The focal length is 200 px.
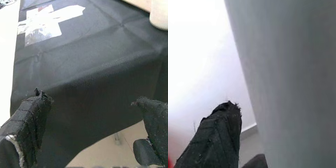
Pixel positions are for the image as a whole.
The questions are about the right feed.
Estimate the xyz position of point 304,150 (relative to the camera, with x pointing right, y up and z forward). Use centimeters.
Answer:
(1.5, -1.9, 5.8)

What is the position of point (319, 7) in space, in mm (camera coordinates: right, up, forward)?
(18, 21, 54)

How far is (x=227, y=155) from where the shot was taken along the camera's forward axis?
0.080 m

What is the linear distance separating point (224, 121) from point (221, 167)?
0.018 metres

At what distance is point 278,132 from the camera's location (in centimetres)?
6.0

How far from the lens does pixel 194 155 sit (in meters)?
0.068

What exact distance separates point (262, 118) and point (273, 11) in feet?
0.103

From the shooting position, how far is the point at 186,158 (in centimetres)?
6.7

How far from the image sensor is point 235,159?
0.087 meters

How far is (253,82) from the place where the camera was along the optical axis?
0.199 feet

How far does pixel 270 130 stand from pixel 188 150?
0.096ft

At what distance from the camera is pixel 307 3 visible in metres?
0.053

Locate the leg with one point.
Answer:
[311,77]

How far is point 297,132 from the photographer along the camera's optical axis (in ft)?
0.188
